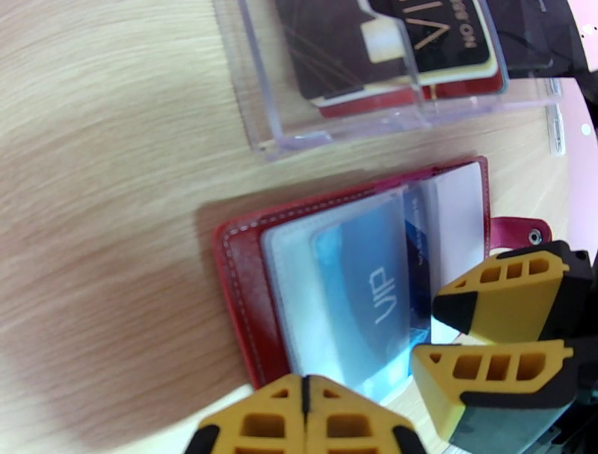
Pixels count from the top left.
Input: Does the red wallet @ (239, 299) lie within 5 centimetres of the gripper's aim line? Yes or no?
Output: yes
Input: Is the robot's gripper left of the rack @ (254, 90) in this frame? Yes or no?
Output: no
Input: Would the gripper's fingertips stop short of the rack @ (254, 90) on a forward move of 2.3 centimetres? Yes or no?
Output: yes
